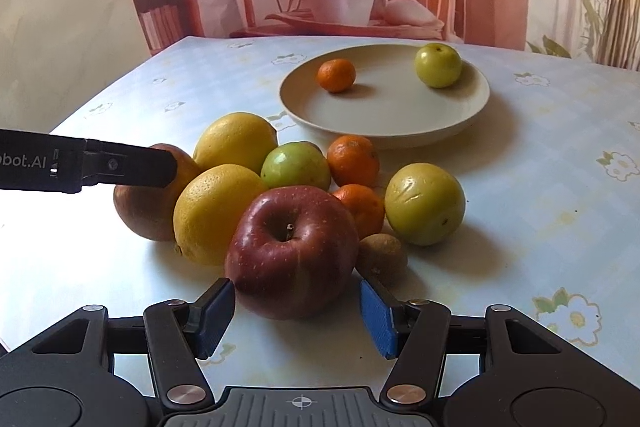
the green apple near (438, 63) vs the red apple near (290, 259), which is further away The green apple is further away.
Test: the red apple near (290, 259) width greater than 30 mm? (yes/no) Yes.
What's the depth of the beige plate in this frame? Maybe 339 mm.
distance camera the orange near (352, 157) About 240 mm.
